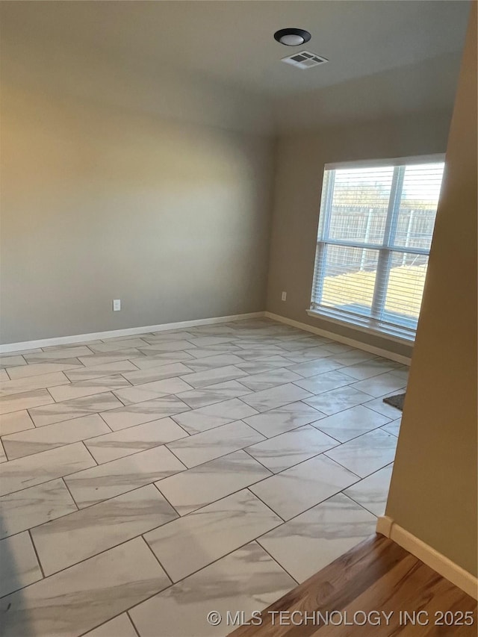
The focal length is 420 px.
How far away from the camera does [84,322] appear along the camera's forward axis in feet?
13.9

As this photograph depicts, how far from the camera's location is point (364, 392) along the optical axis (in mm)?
3404

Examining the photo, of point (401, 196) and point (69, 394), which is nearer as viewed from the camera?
point (69, 394)

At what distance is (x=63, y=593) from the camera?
1.50 meters

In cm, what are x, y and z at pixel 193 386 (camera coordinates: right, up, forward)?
(-36, -54, 332)

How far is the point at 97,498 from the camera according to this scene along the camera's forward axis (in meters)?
1.99

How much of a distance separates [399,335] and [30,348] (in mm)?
3555

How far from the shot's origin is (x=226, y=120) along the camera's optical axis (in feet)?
15.0

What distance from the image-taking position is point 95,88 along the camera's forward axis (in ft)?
12.1

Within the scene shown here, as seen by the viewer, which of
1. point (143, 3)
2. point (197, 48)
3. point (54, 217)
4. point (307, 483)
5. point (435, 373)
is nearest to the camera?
point (435, 373)

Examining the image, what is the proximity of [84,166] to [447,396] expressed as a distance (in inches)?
144

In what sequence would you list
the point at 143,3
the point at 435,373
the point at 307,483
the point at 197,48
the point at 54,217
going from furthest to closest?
the point at 54,217 > the point at 197,48 > the point at 143,3 > the point at 307,483 > the point at 435,373

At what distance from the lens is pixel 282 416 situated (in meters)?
2.92

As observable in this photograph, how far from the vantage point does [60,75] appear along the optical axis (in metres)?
3.48

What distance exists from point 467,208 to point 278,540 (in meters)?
1.50

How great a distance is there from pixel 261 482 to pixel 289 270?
3.46 metres

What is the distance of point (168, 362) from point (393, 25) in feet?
9.89

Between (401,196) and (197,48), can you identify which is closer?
(197,48)

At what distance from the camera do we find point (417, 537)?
1.67 meters

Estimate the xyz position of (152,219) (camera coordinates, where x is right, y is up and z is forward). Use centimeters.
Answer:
(-91, 104, 445)

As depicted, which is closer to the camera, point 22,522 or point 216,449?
point 22,522

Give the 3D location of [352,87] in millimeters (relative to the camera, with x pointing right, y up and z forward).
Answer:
(1020, 2066, 3758)

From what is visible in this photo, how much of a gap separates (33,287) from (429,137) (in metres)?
3.77
